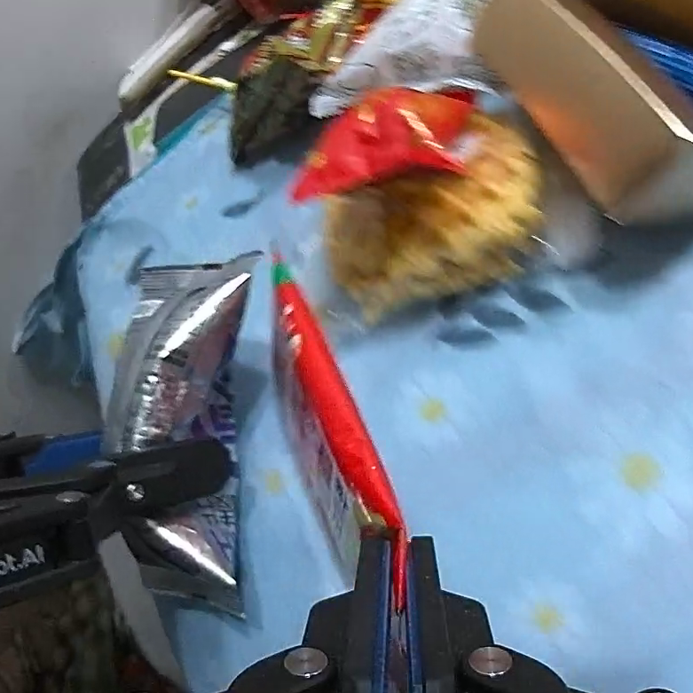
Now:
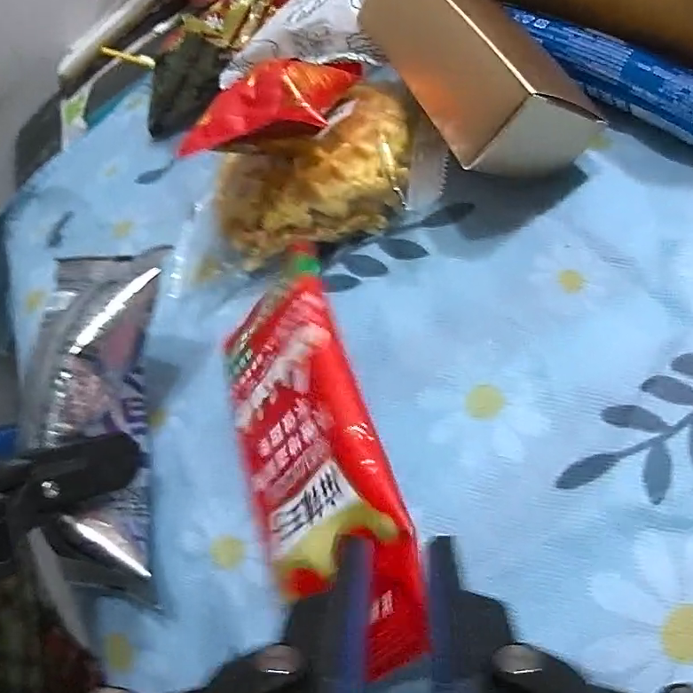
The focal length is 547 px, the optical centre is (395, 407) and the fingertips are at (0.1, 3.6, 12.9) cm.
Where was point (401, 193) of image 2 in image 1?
[540, 242]
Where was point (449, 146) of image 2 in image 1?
[586, 190]
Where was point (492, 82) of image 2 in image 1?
[635, 123]
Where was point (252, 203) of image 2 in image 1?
[371, 249]
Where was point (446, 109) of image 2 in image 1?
[583, 149]
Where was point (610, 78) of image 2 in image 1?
out of view
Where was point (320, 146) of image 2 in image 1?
[443, 187]
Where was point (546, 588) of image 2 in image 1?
out of view
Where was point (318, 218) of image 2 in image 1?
[446, 267]
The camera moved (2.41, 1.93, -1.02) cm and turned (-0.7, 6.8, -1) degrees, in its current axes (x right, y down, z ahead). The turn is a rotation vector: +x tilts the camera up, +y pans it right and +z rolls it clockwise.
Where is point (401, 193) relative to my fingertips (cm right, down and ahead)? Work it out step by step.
In image 1: (540, 242)
Lens distortion: too large to triangulate
Estimated depth ≈ 18.9 cm
Right of the camera ≈ 0.2 cm
Down from the camera ≈ -7.8 cm
From the fingertips = (right, down, depth) − fingertips = (0.2, -7.8, 18.9) − (0.1, 3.6, 12.9) = (0.1, -11.4, 6.0) cm
Is that point where the fingertips would close? no
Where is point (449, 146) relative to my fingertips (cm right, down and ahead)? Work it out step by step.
In image 1: (586, 190)
Lens distortion: too large to triangulate
Estimated depth ≈ 16.1 cm
Right of the camera ≈ 1.7 cm
Down from the camera ≈ -8.4 cm
From the fingertips = (right, down, depth) − fingertips = (1.7, -8.4, 16.1) − (0.1, 3.6, 12.9) = (1.6, -12.0, 3.2) cm
Is that point where the fingertips would close? no
